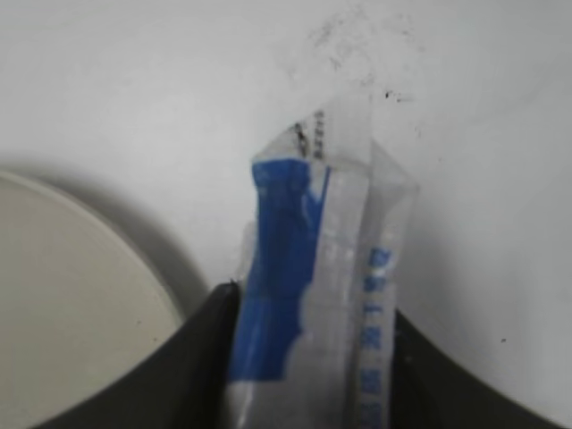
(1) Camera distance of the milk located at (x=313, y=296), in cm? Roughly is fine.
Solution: about 8cm
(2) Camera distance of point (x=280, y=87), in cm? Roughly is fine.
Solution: about 19cm
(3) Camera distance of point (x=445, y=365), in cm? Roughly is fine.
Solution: about 8cm
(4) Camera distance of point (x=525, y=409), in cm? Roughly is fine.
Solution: about 7cm
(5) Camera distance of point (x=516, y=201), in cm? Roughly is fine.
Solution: about 19cm
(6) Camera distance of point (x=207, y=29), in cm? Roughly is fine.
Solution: about 19cm
